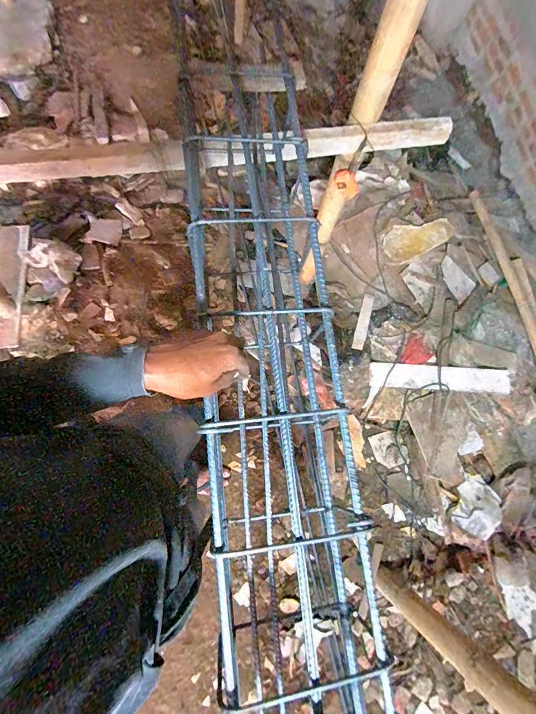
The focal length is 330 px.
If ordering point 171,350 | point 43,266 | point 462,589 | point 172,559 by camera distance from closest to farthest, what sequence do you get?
point 171,350, point 172,559, point 462,589, point 43,266

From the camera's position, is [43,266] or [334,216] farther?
[43,266]

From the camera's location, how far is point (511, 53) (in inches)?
63.65

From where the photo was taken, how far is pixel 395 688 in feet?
3.65

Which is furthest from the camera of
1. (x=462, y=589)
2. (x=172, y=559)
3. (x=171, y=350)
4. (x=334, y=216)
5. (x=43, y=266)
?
(x=43, y=266)

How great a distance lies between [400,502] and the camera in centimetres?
131.2

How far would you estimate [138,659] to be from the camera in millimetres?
314

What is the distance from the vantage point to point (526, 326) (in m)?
1.54

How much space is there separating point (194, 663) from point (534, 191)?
92.76 inches

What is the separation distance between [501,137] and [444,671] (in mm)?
2266

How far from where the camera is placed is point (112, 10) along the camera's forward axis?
5.567 feet

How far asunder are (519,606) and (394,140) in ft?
5.45

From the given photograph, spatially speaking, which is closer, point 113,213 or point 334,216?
point 334,216

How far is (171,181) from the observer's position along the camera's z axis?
1.64 metres

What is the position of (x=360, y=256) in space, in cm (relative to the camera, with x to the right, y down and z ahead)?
(40.5, -44.0, 144.3)

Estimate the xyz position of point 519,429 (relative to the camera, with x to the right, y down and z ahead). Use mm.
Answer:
(1106, 319, 1451)

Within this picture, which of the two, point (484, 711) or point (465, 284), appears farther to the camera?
point (465, 284)

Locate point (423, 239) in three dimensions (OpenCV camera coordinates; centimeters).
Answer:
(66.9, -50.6, 142.4)

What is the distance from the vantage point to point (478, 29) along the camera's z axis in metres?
1.66

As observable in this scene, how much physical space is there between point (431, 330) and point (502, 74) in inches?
55.53

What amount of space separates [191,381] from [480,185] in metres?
2.02

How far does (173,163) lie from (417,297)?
115.4cm

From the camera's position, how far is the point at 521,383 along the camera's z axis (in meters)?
1.47
